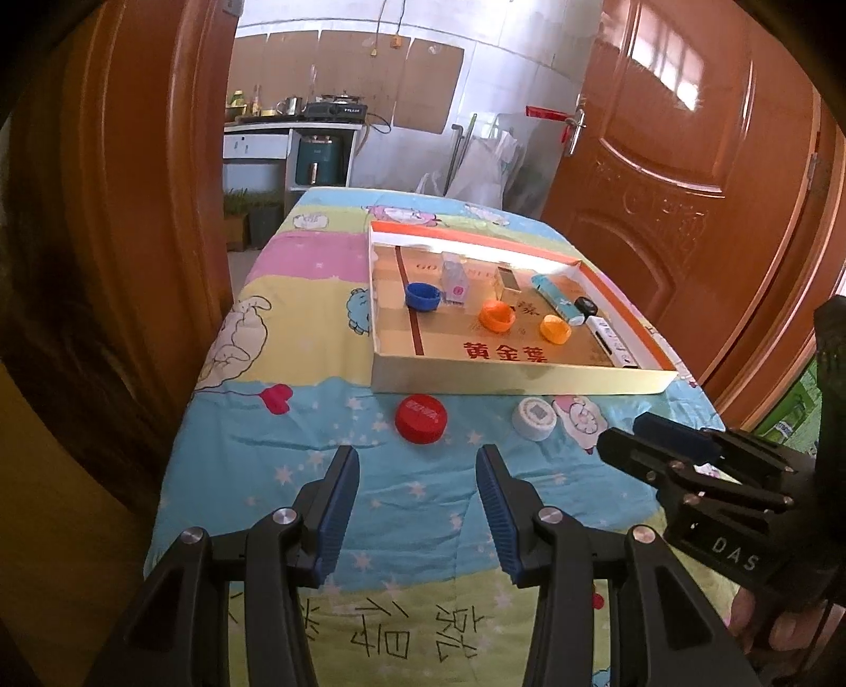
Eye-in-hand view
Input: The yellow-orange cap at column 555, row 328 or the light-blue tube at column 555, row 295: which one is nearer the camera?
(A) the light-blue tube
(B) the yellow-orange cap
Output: B
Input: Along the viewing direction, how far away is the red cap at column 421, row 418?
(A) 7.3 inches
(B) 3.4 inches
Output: A
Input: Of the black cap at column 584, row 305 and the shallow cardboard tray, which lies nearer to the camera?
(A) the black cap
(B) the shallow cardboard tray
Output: B
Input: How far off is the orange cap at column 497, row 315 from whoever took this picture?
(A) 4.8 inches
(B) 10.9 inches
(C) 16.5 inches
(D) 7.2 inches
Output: B
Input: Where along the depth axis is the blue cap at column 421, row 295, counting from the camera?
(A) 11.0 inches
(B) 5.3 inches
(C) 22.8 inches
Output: A
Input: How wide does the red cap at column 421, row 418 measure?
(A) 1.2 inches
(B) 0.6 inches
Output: A
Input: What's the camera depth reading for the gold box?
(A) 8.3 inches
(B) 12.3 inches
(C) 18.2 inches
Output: B
